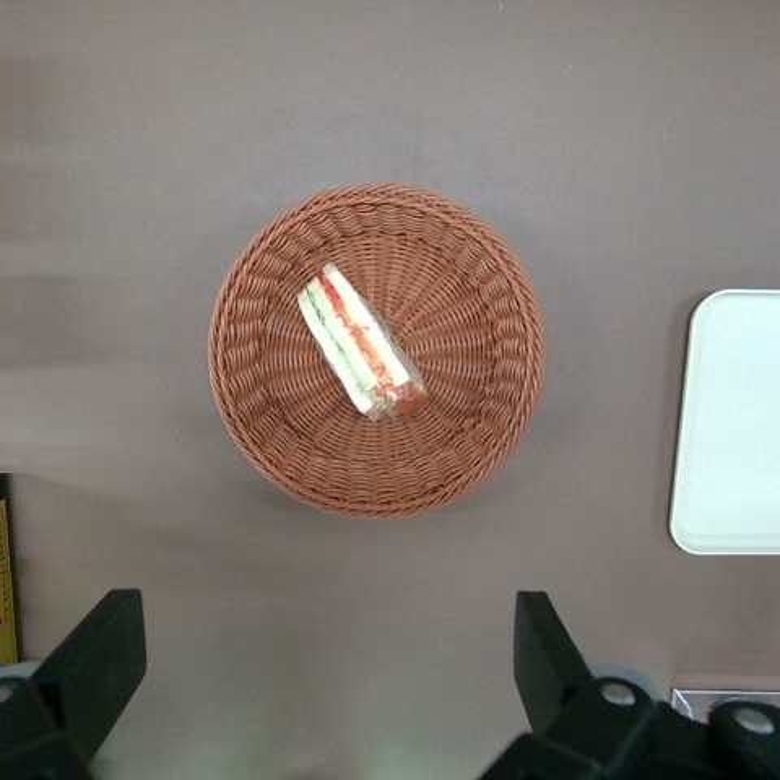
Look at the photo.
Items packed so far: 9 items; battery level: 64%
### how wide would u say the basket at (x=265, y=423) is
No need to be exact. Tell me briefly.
The basket at (x=265, y=423) is roughly 29 centimeters across.

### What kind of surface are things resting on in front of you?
They are resting on a plain, smooth grey-brown surface.

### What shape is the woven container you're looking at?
Round, like a shallow bowl

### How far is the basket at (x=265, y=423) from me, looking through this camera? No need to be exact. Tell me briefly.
Relative to the camera, the basket at (x=265, y=423) sits at a depth of 59 centimeters.

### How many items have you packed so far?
9 items

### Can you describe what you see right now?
A wrapped sandwich lies in a round brown woven basket, with part of a white tray to the right and black gripper jaws at the bottom edge.

